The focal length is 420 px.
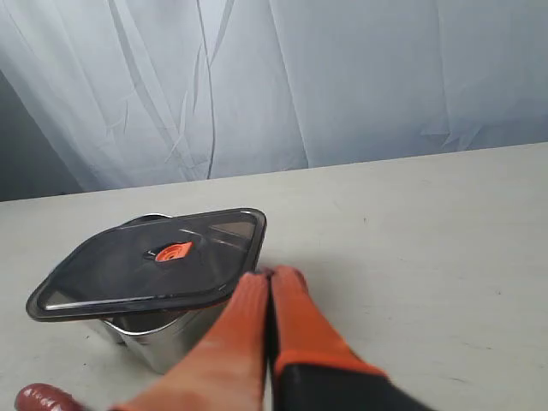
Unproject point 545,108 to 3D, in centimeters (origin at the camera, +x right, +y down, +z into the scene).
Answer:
(41.0, -11.9, 63.9)

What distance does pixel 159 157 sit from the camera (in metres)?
0.868

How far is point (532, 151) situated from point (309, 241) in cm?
34.2

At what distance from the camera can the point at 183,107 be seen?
787 millimetres

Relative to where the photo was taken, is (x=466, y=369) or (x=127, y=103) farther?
(x=127, y=103)

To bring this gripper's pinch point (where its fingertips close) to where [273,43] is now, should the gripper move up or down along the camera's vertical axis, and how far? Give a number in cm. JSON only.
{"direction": "up", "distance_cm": 26.4}

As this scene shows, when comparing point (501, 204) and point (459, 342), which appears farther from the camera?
point (501, 204)

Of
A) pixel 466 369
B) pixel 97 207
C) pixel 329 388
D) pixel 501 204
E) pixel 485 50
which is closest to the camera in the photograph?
pixel 329 388

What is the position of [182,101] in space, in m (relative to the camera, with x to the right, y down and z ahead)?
(-0.165, -0.159, 0.780)

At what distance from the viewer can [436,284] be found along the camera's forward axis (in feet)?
1.319

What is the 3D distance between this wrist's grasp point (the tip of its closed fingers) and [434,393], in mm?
248

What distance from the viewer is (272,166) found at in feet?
2.662

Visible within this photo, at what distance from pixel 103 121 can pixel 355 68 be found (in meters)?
0.506

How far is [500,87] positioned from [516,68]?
3.4cm

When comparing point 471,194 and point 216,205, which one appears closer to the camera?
point 471,194

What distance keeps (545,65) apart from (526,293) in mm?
400

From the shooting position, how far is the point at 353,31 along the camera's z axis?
64.9 cm

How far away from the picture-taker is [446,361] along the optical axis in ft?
1.074

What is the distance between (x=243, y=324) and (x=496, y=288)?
36.5cm

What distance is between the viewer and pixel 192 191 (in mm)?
744

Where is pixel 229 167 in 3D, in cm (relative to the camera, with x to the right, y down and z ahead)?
(-8.7, -4.0, 83.8)

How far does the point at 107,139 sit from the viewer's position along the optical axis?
877 mm

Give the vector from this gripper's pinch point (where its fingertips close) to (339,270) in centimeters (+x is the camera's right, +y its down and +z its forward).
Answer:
(7.3, 5.7, 33.4)

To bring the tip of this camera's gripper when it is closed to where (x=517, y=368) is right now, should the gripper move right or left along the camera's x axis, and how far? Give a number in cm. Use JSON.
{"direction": "right", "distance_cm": 17.8}

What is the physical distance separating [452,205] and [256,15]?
15.97 inches

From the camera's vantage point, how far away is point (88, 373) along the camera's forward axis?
0.400m

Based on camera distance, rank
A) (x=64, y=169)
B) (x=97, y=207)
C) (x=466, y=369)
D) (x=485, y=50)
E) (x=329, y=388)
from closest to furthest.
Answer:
(x=329, y=388), (x=466, y=369), (x=485, y=50), (x=97, y=207), (x=64, y=169)
